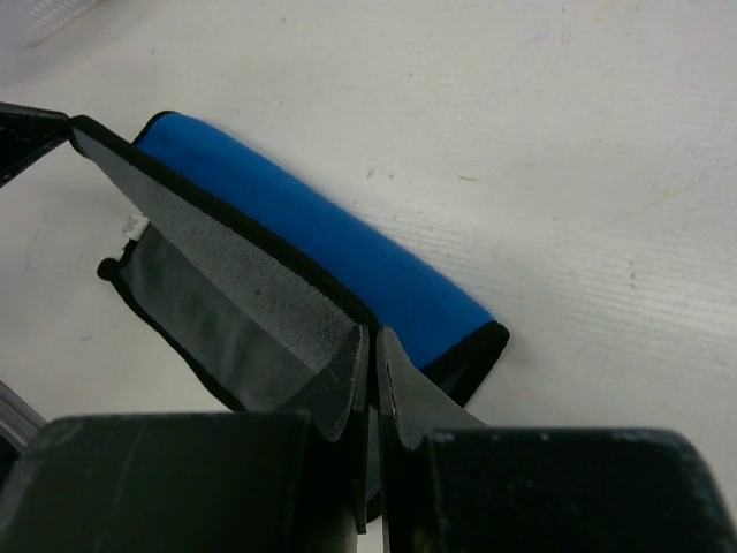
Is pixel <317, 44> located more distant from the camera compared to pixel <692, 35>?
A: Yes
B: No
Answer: A
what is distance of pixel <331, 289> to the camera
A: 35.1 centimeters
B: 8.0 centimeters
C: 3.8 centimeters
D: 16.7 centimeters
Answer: D
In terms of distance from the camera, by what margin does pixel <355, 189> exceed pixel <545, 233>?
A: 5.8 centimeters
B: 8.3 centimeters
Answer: A
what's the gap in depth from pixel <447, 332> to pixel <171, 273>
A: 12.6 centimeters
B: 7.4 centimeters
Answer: A
